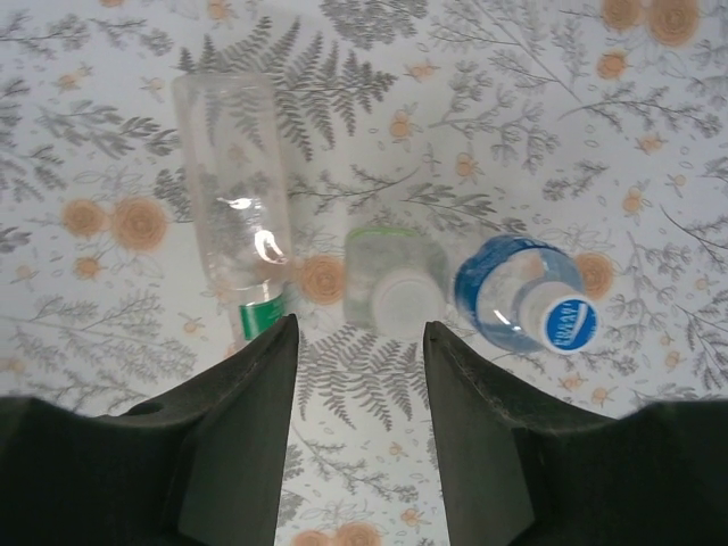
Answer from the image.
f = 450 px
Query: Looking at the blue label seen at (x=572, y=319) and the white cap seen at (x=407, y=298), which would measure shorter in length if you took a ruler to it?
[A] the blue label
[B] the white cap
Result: [A]
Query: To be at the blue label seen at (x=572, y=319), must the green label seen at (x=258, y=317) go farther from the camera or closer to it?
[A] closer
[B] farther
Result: [A]
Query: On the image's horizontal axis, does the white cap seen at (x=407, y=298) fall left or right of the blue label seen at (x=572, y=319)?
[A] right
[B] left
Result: [B]
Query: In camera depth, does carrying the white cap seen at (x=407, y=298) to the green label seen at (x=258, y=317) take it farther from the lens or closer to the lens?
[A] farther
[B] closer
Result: [A]
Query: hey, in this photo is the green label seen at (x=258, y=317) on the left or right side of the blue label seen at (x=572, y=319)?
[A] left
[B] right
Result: [A]
